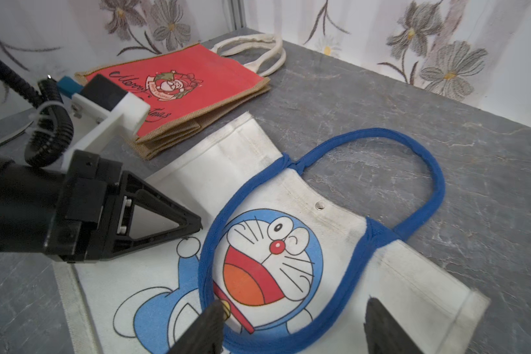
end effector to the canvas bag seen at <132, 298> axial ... 7.7 cm.
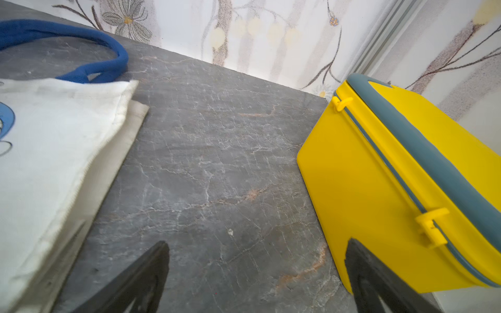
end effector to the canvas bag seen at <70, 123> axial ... 12.6 cm.
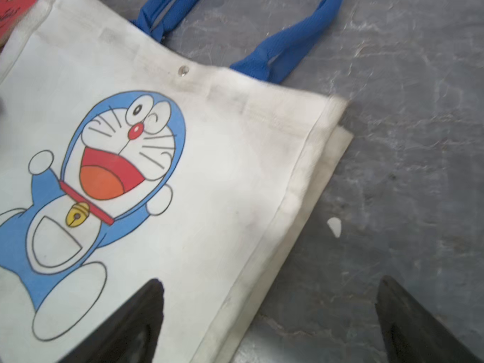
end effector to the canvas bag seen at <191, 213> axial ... 7.3 cm.
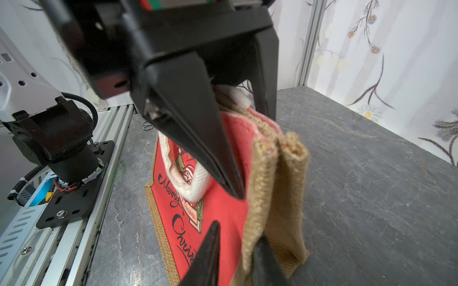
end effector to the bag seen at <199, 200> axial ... 4.1 cm.
